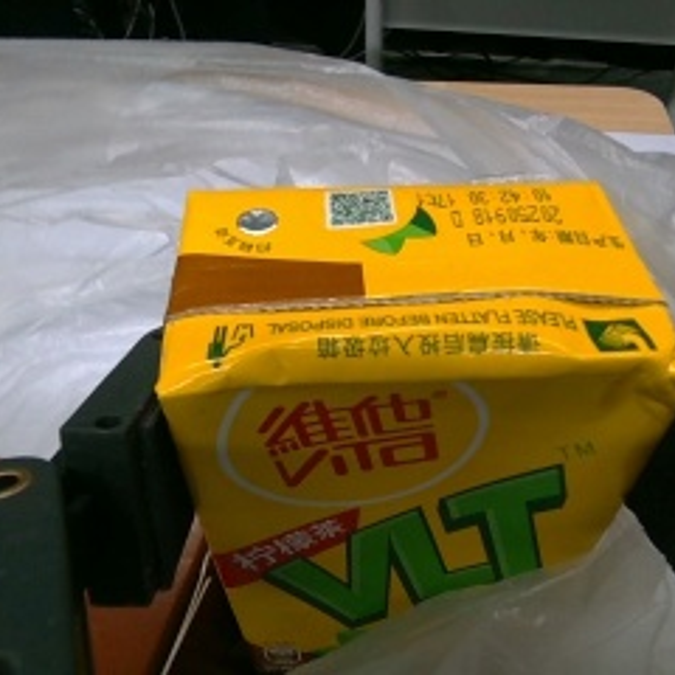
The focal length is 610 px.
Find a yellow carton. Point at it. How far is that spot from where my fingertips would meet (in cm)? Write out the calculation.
Where the fingertips would meet: at (398, 373), depth ≈ 11.2 cm
Yellow carton: at (423, 383), depth ≈ 6.4 cm
Forward = object depth - fingertip depth = 6.4 - 11.2 = -4.8 cm
Right of the fingertips ≈ -0.1 cm
Down from the fingertips ≈ -0.2 cm
Total distance = √(forward² + right² + down²) = √((-4.8)² + (-0.1)² + (-0.2)²) = 4.8 cm
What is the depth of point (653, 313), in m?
0.07
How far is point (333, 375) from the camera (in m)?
0.06
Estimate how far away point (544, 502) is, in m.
0.08
